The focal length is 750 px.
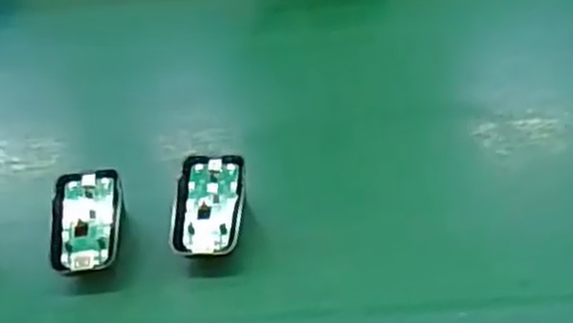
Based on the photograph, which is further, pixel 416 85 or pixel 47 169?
pixel 416 85

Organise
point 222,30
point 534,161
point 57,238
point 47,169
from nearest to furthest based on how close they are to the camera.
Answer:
point 57,238, point 47,169, point 534,161, point 222,30

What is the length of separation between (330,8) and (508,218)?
0.265 meters

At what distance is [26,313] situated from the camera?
487 millimetres

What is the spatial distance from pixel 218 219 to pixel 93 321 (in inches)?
3.84

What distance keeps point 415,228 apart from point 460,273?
0.060 m

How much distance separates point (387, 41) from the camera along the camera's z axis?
0.726 meters

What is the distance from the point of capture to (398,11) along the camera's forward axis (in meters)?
0.719

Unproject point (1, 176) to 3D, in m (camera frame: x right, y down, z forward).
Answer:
(-0.212, 0.011, 0.576)

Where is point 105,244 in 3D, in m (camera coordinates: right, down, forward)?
(-0.114, 0.052, 0.485)

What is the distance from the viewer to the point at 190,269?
0.496 metres

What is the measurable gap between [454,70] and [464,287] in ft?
0.687

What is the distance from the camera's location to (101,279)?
0.500m

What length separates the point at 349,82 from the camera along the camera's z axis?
0.737m

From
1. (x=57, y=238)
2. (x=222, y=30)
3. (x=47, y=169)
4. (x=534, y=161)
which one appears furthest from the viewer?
(x=222, y=30)

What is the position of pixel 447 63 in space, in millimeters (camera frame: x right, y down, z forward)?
(158, -96, 720)

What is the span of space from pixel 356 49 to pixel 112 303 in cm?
36.3

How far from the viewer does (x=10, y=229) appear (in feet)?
1.766

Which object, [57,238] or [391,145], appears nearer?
[57,238]

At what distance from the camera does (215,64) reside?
0.760 meters

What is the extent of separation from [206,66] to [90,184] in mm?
289

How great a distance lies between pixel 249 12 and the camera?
2.442 ft

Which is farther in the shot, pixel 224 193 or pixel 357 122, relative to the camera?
pixel 357 122
